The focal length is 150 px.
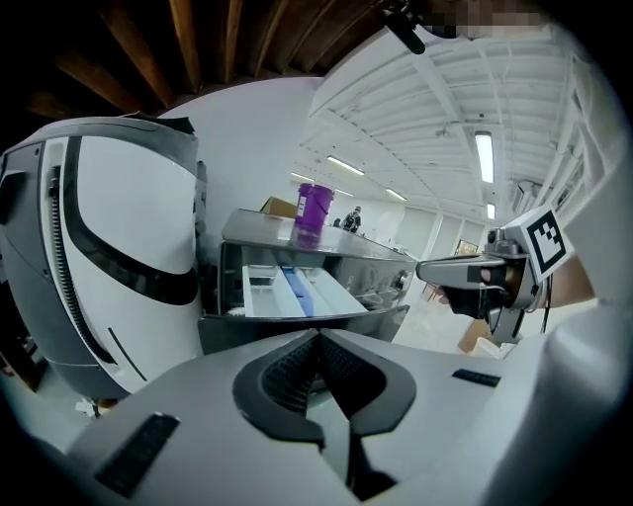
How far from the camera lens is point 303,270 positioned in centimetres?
27.1

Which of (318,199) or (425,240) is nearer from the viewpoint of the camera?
(318,199)

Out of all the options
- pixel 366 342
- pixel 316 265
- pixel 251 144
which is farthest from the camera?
pixel 251 144

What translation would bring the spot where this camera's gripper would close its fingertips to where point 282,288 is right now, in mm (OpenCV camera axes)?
(-58, -2, 104)

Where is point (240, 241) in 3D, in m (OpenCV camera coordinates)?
(-0.109, -0.017, 0.202)

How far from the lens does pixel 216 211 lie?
1293mm

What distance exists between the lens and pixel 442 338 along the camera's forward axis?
173.2 centimetres

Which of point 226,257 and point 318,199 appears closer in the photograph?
point 226,257

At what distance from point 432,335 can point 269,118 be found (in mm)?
3514

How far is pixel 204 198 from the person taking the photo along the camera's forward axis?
0.976 metres

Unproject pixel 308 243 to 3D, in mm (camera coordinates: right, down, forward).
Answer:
(-16, -19, 291)

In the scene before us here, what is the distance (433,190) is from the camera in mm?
3449

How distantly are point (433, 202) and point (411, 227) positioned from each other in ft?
4.414

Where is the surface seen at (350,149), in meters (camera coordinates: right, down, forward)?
(0.805, -2.444, 3.056)

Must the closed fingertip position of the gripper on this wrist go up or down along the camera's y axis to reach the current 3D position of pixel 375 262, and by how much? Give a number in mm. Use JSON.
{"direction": "up", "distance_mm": 32}

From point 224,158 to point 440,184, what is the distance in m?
4.461

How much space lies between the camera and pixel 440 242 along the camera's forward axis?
4451 millimetres

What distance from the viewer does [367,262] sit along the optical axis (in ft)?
1.026

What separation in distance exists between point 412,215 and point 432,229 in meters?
0.964

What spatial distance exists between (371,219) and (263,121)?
6.043 metres

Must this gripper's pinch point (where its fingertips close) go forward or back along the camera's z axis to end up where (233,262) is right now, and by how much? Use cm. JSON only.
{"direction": "forward", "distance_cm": 9.4}

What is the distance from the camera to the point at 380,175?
3.936 m

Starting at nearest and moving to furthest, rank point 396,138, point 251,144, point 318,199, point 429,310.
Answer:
point 318,199, point 251,144, point 396,138, point 429,310

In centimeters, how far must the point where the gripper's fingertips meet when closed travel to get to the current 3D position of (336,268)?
17.8

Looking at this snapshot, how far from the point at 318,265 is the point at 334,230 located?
42.3 cm

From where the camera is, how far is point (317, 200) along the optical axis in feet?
2.024
